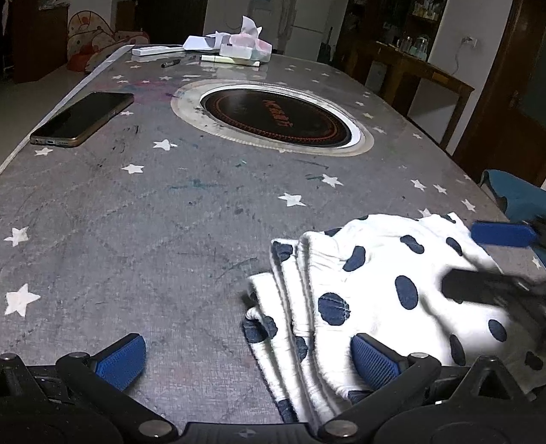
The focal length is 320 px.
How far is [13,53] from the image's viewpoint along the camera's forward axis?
2.24 meters

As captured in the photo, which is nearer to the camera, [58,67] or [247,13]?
[58,67]

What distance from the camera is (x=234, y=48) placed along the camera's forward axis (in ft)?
2.26

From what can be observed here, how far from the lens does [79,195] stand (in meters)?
0.24

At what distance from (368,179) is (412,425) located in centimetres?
33.9

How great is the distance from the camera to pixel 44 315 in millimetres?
148

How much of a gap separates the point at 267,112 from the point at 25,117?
2381mm

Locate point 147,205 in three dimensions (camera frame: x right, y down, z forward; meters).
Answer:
(-0.101, -0.015, 0.244)

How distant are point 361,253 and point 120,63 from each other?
0.70 metres

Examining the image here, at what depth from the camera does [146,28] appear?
3.70 m

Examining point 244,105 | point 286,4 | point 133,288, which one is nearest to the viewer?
point 133,288

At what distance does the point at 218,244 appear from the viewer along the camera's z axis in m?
0.23

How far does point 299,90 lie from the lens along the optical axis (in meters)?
0.62

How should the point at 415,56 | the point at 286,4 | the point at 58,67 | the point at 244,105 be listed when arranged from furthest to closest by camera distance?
the point at 286,4
the point at 58,67
the point at 415,56
the point at 244,105

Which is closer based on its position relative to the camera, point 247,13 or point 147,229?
point 147,229

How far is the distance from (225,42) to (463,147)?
7.475 feet

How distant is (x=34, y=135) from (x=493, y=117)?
109.27 inches

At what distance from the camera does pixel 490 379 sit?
7.2cm

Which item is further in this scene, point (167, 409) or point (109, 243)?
point (109, 243)

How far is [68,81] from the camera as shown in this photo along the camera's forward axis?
98.05 inches

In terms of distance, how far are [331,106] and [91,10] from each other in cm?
396.8

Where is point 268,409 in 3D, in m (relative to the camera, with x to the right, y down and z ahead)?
(-0.001, 0.095, 0.143)

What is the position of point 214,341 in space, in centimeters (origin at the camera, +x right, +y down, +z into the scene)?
(-3.2, 6.6, 16.7)
